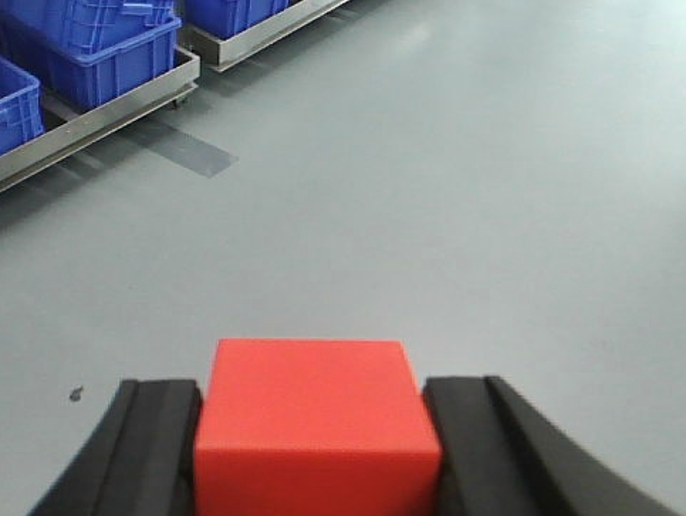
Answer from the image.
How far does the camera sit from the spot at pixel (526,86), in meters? 2.412 meters.
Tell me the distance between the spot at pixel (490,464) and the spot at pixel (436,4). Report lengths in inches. 121.3 inches.
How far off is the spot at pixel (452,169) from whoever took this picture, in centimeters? 201.5 centimeters.
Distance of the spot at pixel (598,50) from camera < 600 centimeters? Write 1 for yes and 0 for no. 1
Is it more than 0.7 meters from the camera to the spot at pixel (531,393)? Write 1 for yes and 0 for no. 1
